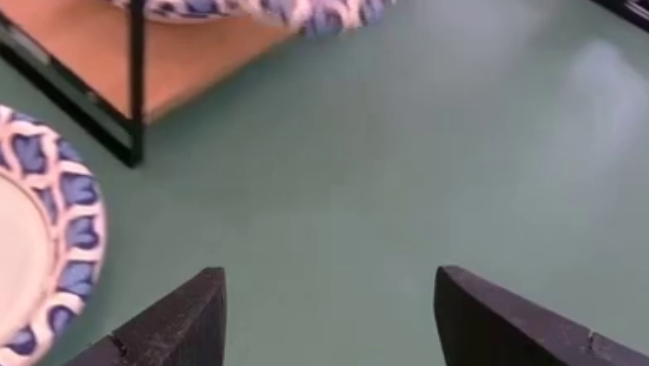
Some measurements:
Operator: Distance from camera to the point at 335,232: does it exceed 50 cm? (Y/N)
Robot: N
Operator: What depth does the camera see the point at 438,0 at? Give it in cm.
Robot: 59.3 cm
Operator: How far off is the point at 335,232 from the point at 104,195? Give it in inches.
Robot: 6.1 in
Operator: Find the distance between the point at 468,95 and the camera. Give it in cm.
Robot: 50.9 cm
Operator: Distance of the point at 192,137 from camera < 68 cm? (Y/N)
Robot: Y
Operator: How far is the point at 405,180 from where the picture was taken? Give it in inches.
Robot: 16.6 in
